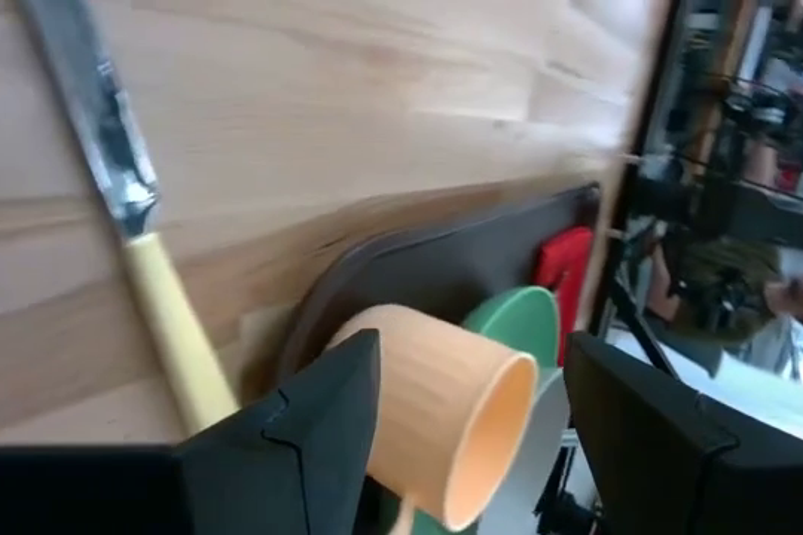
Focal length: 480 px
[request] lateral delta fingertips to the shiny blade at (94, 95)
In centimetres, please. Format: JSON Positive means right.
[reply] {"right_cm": -10.6}
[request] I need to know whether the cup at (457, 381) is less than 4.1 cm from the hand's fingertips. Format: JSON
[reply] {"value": false}
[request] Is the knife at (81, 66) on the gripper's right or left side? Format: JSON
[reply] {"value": "left"}
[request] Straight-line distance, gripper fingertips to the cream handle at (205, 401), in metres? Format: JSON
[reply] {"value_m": 0.124}
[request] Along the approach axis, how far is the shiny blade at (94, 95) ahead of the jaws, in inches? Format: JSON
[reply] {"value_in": 1.8}
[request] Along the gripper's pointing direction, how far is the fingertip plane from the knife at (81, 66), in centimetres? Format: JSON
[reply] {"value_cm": 4.4}
